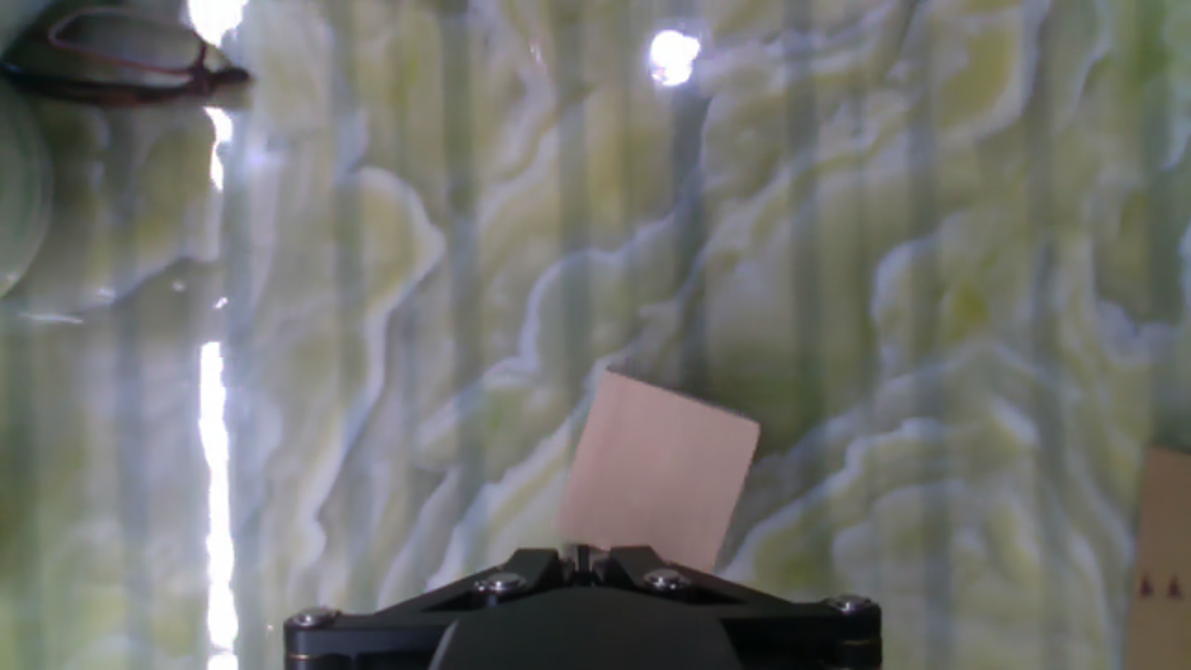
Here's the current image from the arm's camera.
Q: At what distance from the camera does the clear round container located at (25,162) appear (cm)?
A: 28.4 cm
